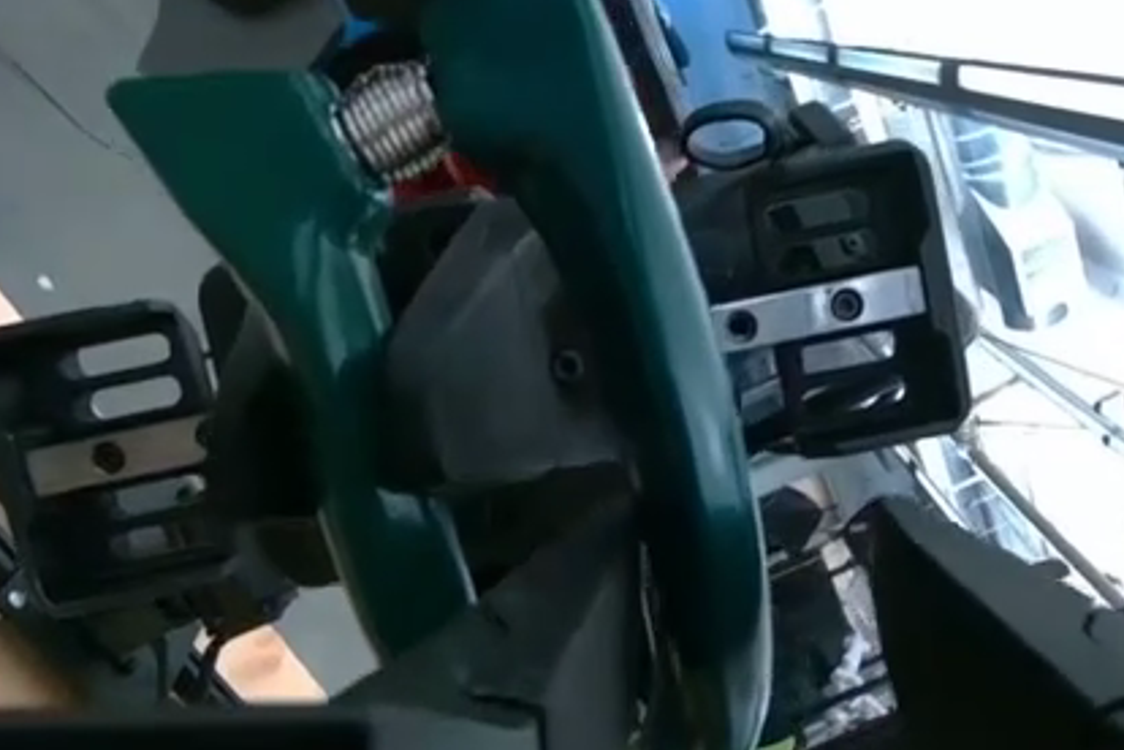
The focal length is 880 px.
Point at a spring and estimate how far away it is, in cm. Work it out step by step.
Location: (389, 123)
Endpoints: (371, 68), (408, 178)
Size in the image = √((408 - 371)² + (178 - 68)²) = 116 px
Actual size ≈ 1.1 cm
Distance = focal length · actual size / size in the image = 880 · 1.1 / 116 = 8.3 cm
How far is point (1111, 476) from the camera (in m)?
3.733
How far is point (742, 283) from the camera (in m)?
0.172
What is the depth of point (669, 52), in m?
4.524
